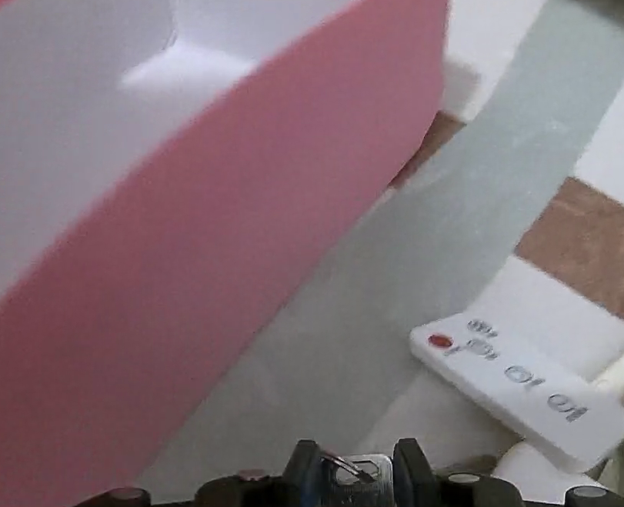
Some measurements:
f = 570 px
> depth from camera for point (391, 204)
(Unit: centimetres) Answer in JSON.
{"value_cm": 27.1}
> Point (3, 232) and point (566, 30): distance, in centimetres? Answer in JSON.
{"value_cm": 33.5}
> How far does point (500, 332) lie from the point of view of this shot, in centimetres? Answer in JSON.
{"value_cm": 21.9}
> Guess how far point (19, 219) is from the lens. (Unit: centimetres) Answer in JSON.
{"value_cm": 28.3}
> Find the difference in distance from the camera, point (216, 186) versus point (40, 295). (Unit: centimetres) Answer in JSON.
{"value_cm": 3.5}
> In the actual world, point (40, 295) is how far from point (500, 332), in centimetres? Answer in JSON.
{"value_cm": 16.9}
> how far is it point (19, 219) to point (216, 186)
(Unit: centimetres) Answer in JSON.
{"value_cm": 17.4}
> What's the distance from my viewpoint to point (566, 30), in centimetres? Answer in JSON.
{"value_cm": 29.9}
